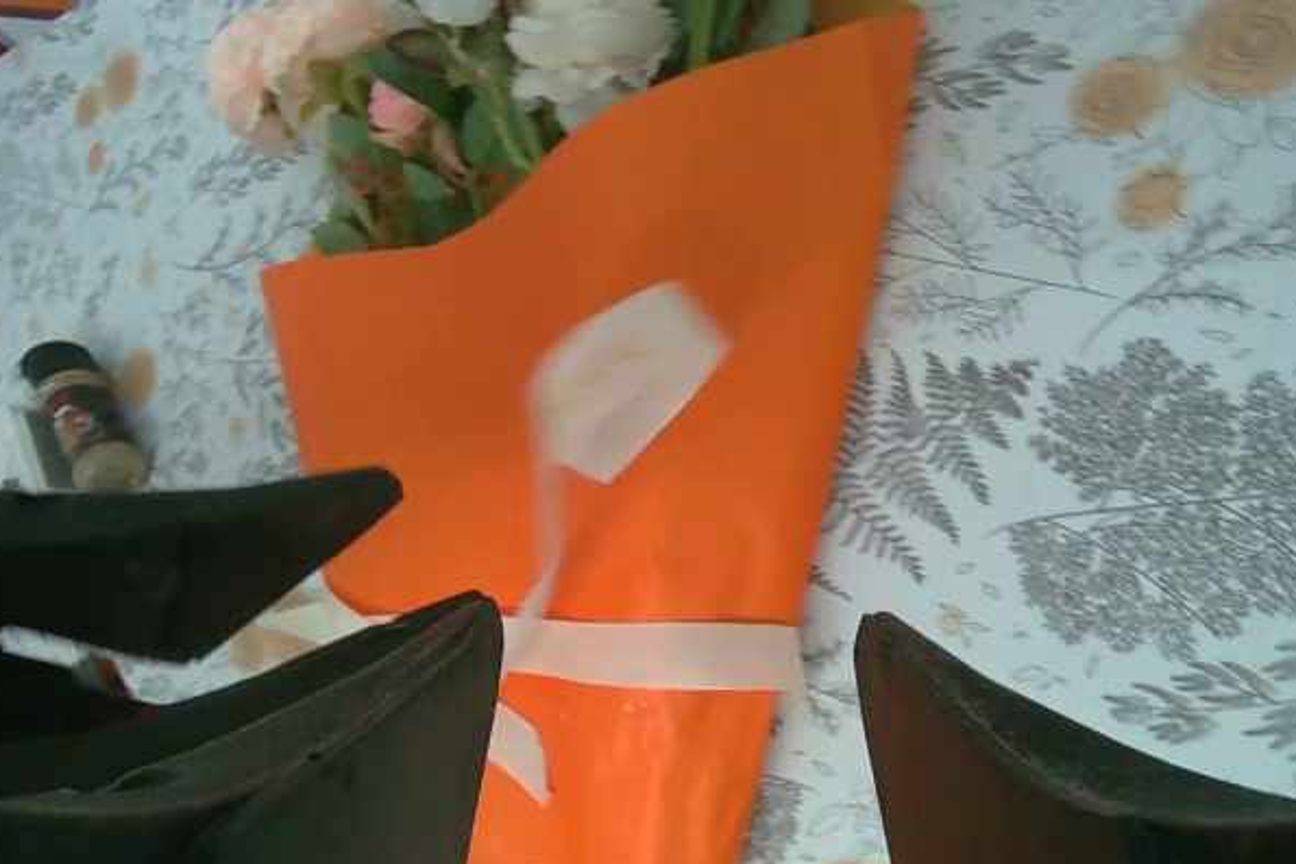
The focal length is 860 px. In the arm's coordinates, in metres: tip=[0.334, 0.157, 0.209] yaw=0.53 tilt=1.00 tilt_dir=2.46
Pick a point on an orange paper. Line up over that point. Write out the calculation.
Orange paper: at (737, 183)
Spot straight below the gripper: (934, 591)
Offset right in the image ≈ -0.057 m
Offset up in the image ≈ 0.147 m
Image right, in the arm's axes = (cos(yaw), sin(yaw)) = (cos(0.53), sin(0.53)) = (0.863, 0.506)
Image up, in the arm's axes = (-sin(yaw), cos(yaw)) = (-0.506, 0.863)
Move = offset right × image right + offset up × image up = -0.057 × (0.863, 0.506) + 0.147 × (-0.506, 0.863) = (-0.124, 0.098) m
Target = tip + move = (0.334, 0.157) + (-0.124, 0.098) = (0.210, 0.255) m
Length of the move = √((-0.124)² + 0.098²) = 0.158 m
Lined up to begin with (within 0.02 m)? 0.158 ≥ 0.02, so no
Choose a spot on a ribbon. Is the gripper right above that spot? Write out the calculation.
Ribbon: at (626, 371)
Spot straight below the gripper: (934, 591)
Offset right in the image ≈ -0.096 m
Offset up in the image ≈ 0.080 m
Image right, in the arm's axes = (cos(yaw), sin(yaw)) = (cos(0.53), sin(0.53)) = (0.863, 0.506)
Image up, in the arm's axes = (-sin(yaw), cos(yaw)) = (-0.506, 0.863)
Move = offset right × image right + offset up × image up = -0.096 × (0.863, 0.506) + 0.080 × (-0.506, 0.863) = (-0.123, 0.020) m
Target = tip + move = (0.334, 0.157) + (-0.123, 0.020) = (0.211, 0.177) m
Length of the move = √((-0.123)² + 0.020²) = 0.125 m
Lined up (within 0.02 m)? 0.125 ≥ 0.02, so no
